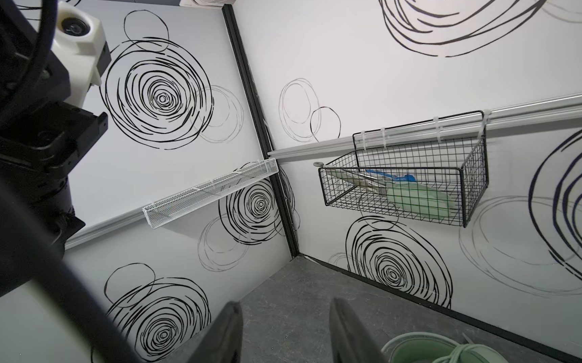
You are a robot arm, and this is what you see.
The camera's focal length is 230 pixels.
Let me know the depth of pixel (505, 261). Measure in centimetres. Just the number. 47.3
From where this photo was taken, how far away is pixel (44, 65)? Measure in centimetres. Just the number. 13.5
Can you tell how far pixel (434, 145) is from the camera? Measure in centimetres. Just the number. 47.2
Check which of pixel (371, 283) and pixel (414, 94) is farther from the camera. pixel (371, 283)
Which one is more in the foreground, pixel (56, 213) or pixel (199, 319)? pixel (56, 213)
Can you estimate how far pixel (371, 283) is from pixel (414, 94)? Measure in centimetres. Just the number. 53.4
